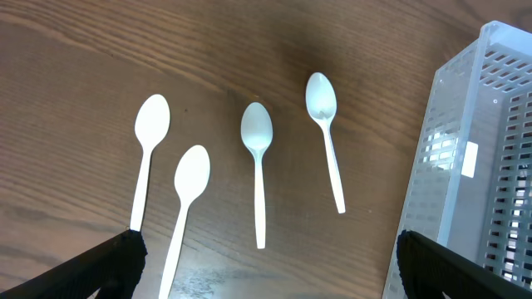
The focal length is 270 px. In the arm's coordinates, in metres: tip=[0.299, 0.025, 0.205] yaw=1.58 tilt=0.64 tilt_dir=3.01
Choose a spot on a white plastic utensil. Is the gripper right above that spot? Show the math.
White plastic utensil: at (255, 127)
Spot straight below the gripper: (245, 213)
Offset right in the picture ≈ 0.009 m
Offset up in the picture ≈ 0.099 m
Picture right, in the arm's axes = (cos(yaw), sin(yaw)) = (cos(1.58), sin(1.58)) = (-0.009, 1.000)
Picture up, in the arm's axes = (-sin(yaw), cos(yaw)) = (-1.000, -0.009)
Move = offset right × picture right + offset up × picture up = 0.009 × (-0.009, 1.000) + 0.099 × (-1.000, -0.009) = (-0.099, 0.008) m
Target = tip + move = (0.299, 0.025) + (-0.099, 0.008) = (0.200, 0.033) m
Length of the move = √((-0.099)² + 0.008²) = 0.099 m
Lined up (within 0.02 m)? 0.099 ≥ 0.02, so no
